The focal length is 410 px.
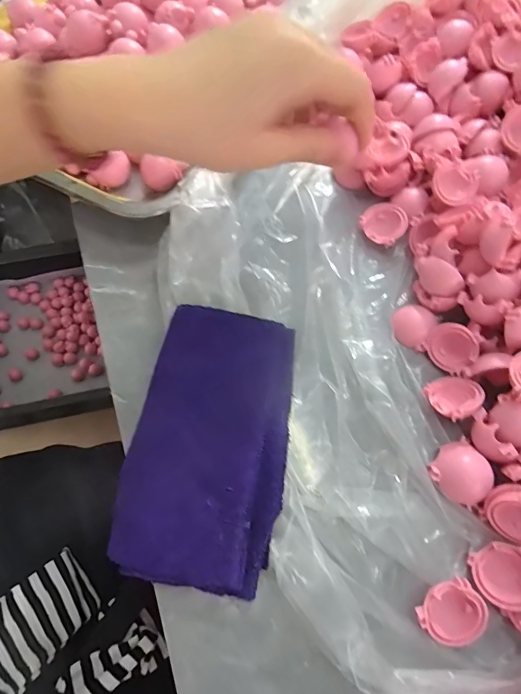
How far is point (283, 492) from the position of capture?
0.22 m

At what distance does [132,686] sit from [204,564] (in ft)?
0.56

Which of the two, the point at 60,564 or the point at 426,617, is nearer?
the point at 426,617

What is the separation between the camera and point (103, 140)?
0.20 meters

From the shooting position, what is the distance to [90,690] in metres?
0.29

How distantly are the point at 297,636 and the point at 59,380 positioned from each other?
3.124 feet

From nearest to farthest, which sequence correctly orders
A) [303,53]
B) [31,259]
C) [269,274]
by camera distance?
1. [303,53]
2. [269,274]
3. [31,259]

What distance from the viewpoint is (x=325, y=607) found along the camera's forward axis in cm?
19.9

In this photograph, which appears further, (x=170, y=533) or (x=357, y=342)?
(x=357, y=342)

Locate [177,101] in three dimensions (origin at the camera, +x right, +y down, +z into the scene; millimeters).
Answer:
(-38, -113, 187)

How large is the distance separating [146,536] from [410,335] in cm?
19.8

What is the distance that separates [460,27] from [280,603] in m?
0.42

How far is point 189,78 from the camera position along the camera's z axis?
0.602 ft

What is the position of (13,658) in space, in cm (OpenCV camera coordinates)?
(-16.3, 20.5, 26.9)

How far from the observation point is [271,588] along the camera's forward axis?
0.21 metres

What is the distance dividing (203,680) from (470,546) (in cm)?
15.3

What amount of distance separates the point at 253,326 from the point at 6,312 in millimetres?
1042

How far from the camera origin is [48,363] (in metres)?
1.03

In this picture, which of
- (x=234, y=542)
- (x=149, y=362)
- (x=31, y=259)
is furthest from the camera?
(x=31, y=259)

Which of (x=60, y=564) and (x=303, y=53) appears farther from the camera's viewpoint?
(x=60, y=564)

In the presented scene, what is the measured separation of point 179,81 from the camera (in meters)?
0.18

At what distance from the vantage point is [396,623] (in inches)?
8.07

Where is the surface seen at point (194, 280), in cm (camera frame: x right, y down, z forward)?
(-4.3, -4.4, 26.7)
